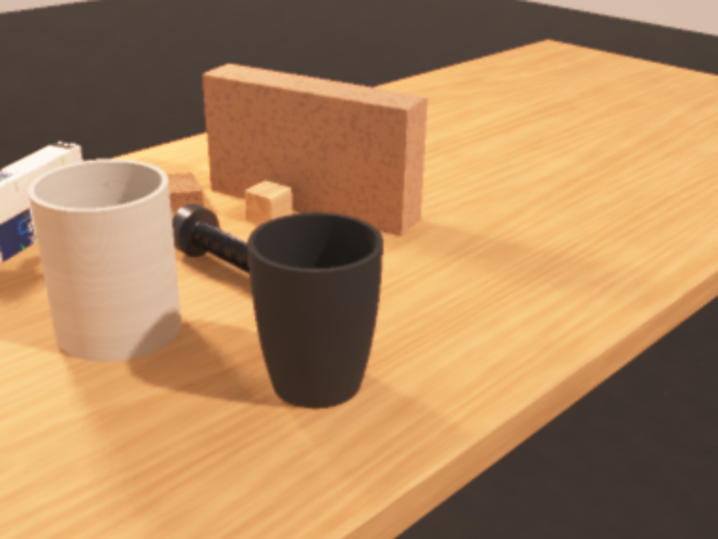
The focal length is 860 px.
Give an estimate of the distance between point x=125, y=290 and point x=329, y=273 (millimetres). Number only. 142
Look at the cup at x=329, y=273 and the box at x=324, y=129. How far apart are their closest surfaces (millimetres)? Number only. 172
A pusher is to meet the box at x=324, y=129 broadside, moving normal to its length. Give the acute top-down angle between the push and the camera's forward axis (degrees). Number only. 28
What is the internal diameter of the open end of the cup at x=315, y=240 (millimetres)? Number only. 67
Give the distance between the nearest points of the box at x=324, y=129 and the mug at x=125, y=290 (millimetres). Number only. 153
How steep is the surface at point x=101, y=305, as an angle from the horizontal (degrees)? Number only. 90
